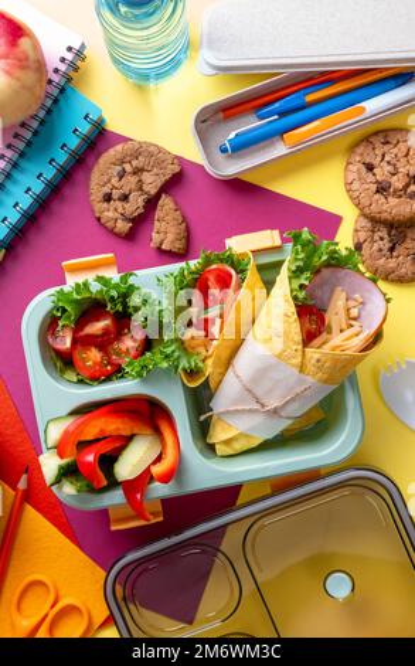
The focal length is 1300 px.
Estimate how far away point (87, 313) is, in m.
0.788
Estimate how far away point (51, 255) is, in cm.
87.0
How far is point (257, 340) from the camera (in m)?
0.759
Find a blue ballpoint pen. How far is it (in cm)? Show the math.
Pixel: (309, 115)
Edges: (220, 149), (412, 74)
Size in the image = sqrt((412 - 220)**2 + (149 - 74)**2) = 206 px
Real size ~ 13.5 cm
Depth = focal length * real size / size in the image = 1300 * 13.5 / 206 = 85.2 cm
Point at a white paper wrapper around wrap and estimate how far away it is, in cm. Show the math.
Pixel: (264, 393)
Edges: (217, 391), (327, 394)
Size in the image = sqrt((327 - 217)**2 + (394 - 391)**2) = 110 px
Real size ~ 6.6 cm
Depth = focal length * real size / size in the image = 1300 * 6.6 / 110 = 78.0 cm
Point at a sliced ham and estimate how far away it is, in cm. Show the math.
Pixel: (351, 289)
Edges: (315, 275), (385, 315)
Size in the image = sqrt((385 - 315)**2 + (315 - 275)**2) = 81 px
Real size ~ 4.7 cm
Depth = focal length * real size / size in the image = 1300 * 4.7 / 81 = 75.4 cm
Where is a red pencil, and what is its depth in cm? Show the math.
Pixel: (281, 94)
Edges: (203, 121), (361, 70)
Size in the image = sqrt((361 - 203)**2 + (121 - 70)**2) = 166 px
Real size ~ 11.0 cm
Depth = focal length * real size / size in the image = 1300 * 11.0 / 166 = 86.1 cm
